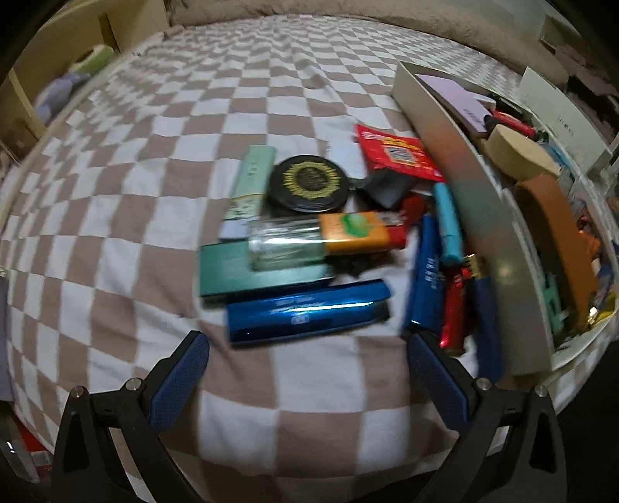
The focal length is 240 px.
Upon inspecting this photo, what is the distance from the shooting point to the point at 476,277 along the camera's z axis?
4.54 inches

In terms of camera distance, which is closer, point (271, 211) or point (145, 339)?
point (145, 339)

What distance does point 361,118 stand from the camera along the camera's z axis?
0.632ft

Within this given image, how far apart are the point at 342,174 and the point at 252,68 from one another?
0.273m

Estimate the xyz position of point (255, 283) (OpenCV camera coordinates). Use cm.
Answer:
(-2.4, 0.8, 11.0)

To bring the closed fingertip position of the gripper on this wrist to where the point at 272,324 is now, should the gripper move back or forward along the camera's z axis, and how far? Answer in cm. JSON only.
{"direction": "back", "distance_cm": 2.7}

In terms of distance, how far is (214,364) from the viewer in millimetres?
99

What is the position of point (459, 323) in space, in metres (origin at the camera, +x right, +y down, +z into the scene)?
(0.085, 0.032, 0.111)

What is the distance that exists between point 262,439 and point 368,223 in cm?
11.9

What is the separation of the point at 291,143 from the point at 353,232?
101 mm

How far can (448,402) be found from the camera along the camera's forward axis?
2.55 inches

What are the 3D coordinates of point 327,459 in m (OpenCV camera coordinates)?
(0.009, 0.093, 0.085)

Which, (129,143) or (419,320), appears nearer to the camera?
(419,320)

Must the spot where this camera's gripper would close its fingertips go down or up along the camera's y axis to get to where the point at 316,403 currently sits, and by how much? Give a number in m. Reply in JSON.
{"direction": "down", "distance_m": 0.028}

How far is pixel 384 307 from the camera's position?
0.112 meters

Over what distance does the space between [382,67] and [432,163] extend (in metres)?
0.259

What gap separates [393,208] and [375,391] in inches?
3.97

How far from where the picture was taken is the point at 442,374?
2.89 inches

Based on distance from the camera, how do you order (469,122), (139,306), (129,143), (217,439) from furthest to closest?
(129,143) > (469,122) > (139,306) > (217,439)

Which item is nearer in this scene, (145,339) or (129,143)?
(145,339)

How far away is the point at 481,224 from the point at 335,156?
4.43 inches

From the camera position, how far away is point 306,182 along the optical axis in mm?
130

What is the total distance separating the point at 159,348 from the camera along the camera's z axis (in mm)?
99

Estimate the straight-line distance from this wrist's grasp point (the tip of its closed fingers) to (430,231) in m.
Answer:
0.097

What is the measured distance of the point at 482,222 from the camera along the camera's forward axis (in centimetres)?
12.0

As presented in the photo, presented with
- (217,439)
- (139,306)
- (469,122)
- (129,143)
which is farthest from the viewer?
(129,143)

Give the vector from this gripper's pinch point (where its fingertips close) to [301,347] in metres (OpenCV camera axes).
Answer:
(-0.003, 0.003, -0.024)
